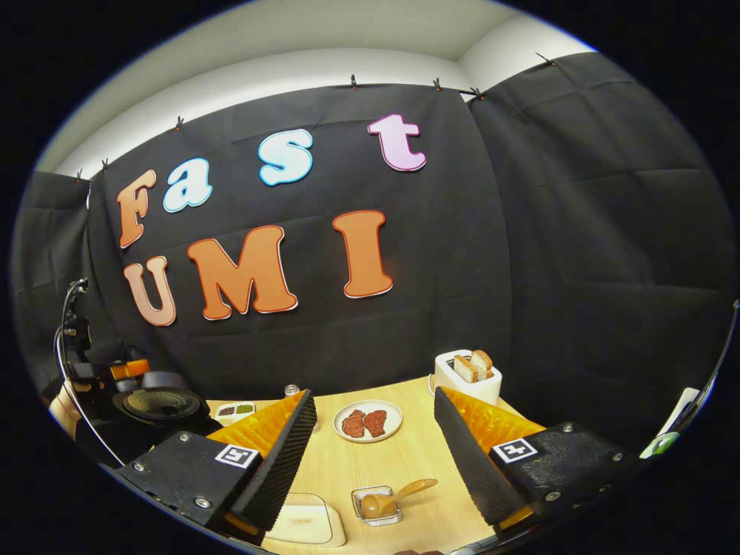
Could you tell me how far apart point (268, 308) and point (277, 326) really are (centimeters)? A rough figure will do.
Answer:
8
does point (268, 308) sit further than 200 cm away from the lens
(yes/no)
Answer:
No.
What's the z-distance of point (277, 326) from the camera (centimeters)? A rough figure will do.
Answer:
78
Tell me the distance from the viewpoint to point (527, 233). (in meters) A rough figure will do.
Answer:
0.76
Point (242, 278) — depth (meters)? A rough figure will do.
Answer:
0.73
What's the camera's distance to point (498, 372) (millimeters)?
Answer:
501
